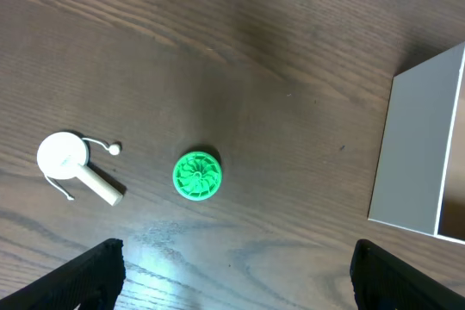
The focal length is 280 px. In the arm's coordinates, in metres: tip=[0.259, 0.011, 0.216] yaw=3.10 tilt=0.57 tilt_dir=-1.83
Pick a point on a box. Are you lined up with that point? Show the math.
Box: pixel (439, 197)
Going straight down, the gripper lands at: (205, 203)
Error right in the picture ≈ 0.204 m
Error up in the picture ≈ 0.012 m
Picture right, in the arm's axes = (cos(yaw), sin(yaw)) = (cos(3.10), sin(3.10)) = (-0.999, 0.042)
Picture up, in the arm's axes = (-sin(yaw), cos(yaw)) = (-0.042, -0.999)
Move = error right * picture right + error up * picture up = 0.204 * (-0.999, 0.042) + 0.012 * (-0.042, -0.999) = (-0.204, -0.003) m
Goal = tip + move = (0.259, 0.011) + (-0.204, -0.003) = (0.055, 0.008) m
Length of the move = sqrt((-0.204)^2 + (-0.003)^2) = 0.204 m
Lined up (within 0.02 m)? 0.204 >= 0.02, so no
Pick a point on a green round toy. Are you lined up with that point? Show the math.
Green round toy: pixel (198, 170)
Going straight down, the gripper lands at: (205, 203)
Error right in the picture ≈ -0.009 m
Error up in the picture ≈ 0.037 m
Picture right, in the arm's axes = (cos(yaw), sin(yaw)) = (cos(3.10), sin(3.10)) = (-0.999, 0.042)
Picture up, in the arm's axes = (-sin(yaw), cos(yaw)) = (-0.042, -0.999)
Move = error right * picture right + error up * picture up = -0.009 * (-0.999, 0.042) + 0.037 * (-0.042, -0.999) = (0.007, -0.037) m
Goal = tip + move = (0.259, 0.011) + (0.007, -0.037) = (0.266, -0.026) m
Length of the move = sqrt(0.007^2 + (-0.037)^2) = 0.038 m
Lined up (within 0.02 m)? 0.038 >= 0.02, so no
